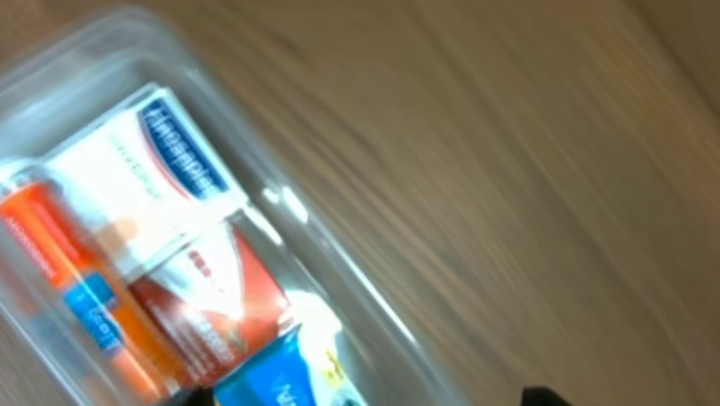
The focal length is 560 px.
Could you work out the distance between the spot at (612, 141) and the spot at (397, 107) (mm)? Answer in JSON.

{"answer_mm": 171}

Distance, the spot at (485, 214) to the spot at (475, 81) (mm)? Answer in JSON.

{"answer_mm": 97}

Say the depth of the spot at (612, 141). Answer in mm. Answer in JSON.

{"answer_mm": 426}

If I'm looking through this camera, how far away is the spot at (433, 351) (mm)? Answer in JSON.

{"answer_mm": 372}

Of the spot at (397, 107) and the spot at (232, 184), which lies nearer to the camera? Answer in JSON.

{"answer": "spot at (232, 184)"}

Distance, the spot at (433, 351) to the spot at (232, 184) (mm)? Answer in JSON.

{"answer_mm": 173}

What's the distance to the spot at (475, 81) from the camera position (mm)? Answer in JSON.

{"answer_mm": 409}

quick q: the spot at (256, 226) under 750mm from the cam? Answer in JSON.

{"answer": true}

